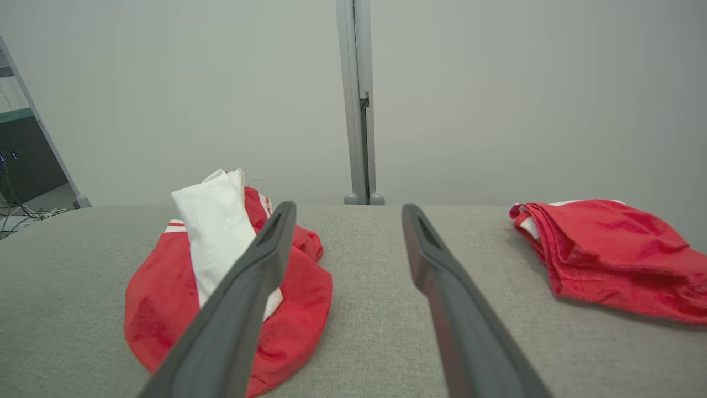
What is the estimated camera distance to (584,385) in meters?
0.17

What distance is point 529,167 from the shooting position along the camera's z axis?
615 millimetres

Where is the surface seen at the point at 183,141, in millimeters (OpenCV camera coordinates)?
(-468, -154, 740)

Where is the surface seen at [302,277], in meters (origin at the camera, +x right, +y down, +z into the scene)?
(-0.040, 0.064, 0.214)

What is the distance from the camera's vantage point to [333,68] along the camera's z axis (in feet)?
1.94

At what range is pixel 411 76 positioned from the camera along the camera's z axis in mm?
571

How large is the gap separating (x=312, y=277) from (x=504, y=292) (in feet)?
0.58

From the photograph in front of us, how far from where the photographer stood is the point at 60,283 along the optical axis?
29.4 centimetres

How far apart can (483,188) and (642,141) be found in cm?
33.0

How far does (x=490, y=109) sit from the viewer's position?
22.58 inches

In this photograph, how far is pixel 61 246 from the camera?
0.37 metres

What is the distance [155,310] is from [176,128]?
2.253 feet

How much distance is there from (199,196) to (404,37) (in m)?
0.51

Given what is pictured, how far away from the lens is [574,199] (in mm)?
629

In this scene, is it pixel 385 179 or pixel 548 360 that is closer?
pixel 548 360

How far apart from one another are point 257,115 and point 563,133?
698 millimetres

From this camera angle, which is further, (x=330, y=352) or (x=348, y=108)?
(x=348, y=108)

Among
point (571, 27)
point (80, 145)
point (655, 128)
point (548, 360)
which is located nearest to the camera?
point (548, 360)

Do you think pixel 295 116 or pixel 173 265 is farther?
pixel 295 116

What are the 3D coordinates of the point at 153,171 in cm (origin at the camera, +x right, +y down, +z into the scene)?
(-60.4, -7.8, 80.6)

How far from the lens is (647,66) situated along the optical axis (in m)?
0.49

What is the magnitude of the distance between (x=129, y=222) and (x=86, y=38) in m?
0.58

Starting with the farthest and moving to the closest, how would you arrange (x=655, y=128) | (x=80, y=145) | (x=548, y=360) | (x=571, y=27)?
(x=80, y=145), (x=655, y=128), (x=571, y=27), (x=548, y=360)
